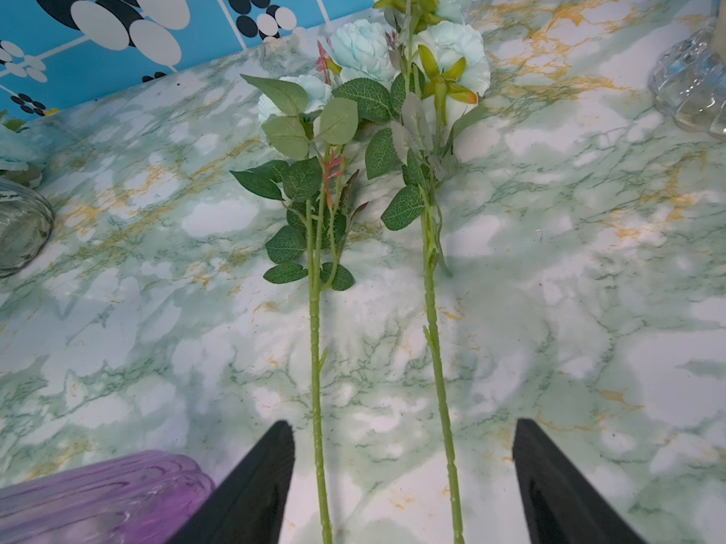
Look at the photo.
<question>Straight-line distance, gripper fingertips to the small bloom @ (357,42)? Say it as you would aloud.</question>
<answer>Two hundred seventy-two millimetres</answer>
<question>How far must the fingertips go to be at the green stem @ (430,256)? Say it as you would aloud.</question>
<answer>One hundred twenty-nine millimetres</answer>
